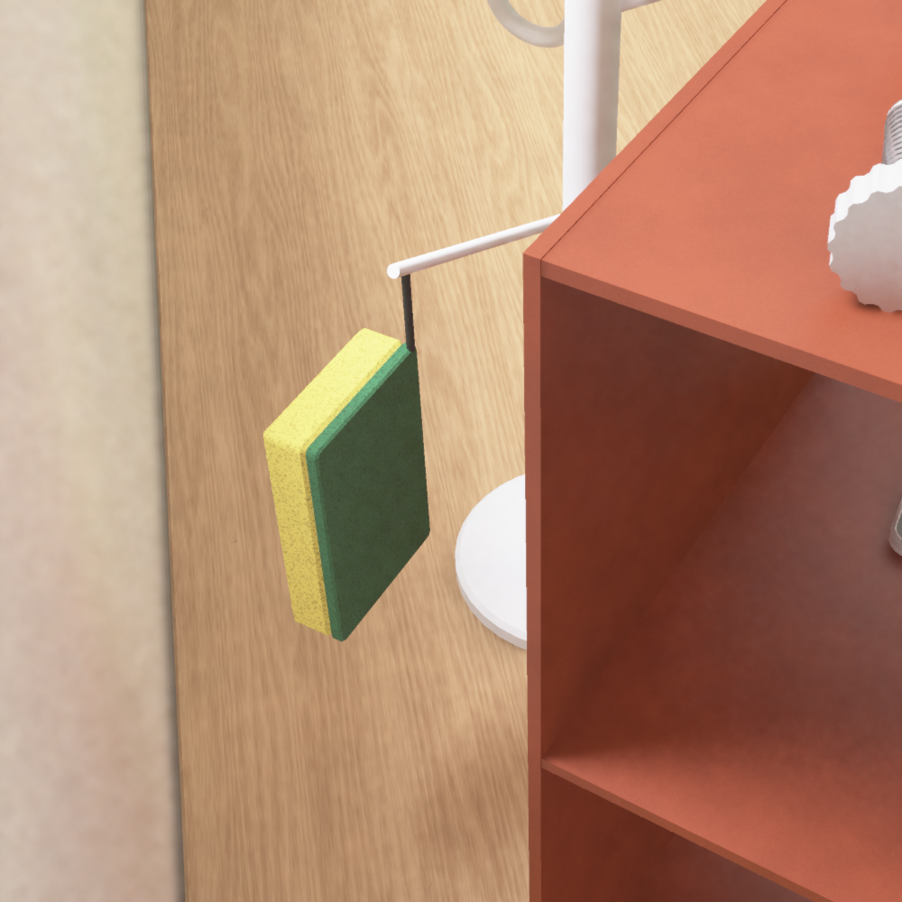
please estimate depth for the sponge at column 350, row 482
(Unit: mm) Leave out the unit.
Answer:
661
Let me know the depth of pixel column 521, row 630. (Unit: mm) Leave out the unit.
Answer:
906
Measure pixel column 539, row 898 to pixel column 216, row 243, straight line. (Unit: mm) Leave out the unit.
Answer:
670
